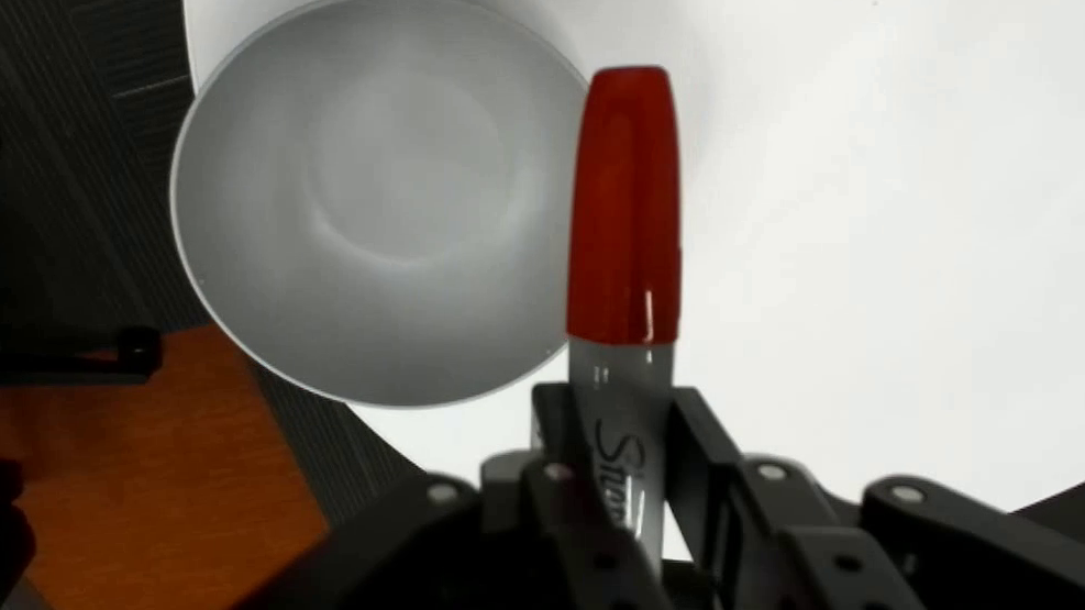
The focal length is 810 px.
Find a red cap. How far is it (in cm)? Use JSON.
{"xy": [624, 231], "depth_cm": 15.0}
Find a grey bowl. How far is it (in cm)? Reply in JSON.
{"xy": [371, 187], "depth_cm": 36.6}
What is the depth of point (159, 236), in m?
1.188
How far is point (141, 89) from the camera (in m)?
1.067
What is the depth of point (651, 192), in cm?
14.9
